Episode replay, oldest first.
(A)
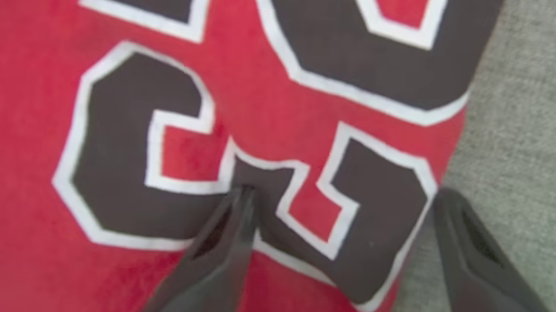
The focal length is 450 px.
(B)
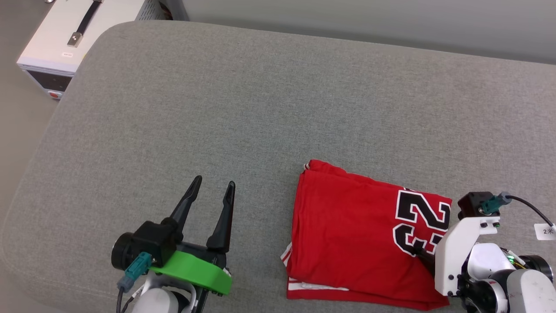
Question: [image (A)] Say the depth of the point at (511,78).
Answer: Looking through the camera, the point at (511,78) is about 8.4 centimeters away.

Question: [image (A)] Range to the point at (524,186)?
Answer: The point at (524,186) sits 8.8 centimeters from the camera.

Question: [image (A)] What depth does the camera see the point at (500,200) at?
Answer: The point at (500,200) lies at roughly 9.0 centimeters from the camera.

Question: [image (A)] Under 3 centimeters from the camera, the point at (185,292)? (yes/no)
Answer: no

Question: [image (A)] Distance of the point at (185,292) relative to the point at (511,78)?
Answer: The real-world distance between the point at (511,78) and the point at (185,292) is approximately 7.4 centimeters.

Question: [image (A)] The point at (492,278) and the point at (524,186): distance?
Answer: The distance of the point at (492,278) from the point at (524,186) is about 2.4 centimeters.

